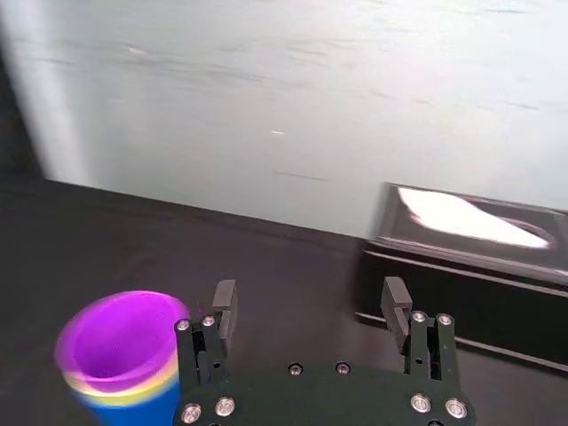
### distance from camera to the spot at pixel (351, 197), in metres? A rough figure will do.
0.72 metres

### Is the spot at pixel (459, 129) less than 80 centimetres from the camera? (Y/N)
Y

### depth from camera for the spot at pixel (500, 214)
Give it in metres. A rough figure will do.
0.33 metres

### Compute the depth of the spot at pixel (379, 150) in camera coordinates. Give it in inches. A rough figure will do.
26 inches

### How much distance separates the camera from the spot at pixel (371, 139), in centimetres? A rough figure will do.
65 centimetres

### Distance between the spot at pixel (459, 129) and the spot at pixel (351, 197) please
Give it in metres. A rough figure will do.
0.23 metres

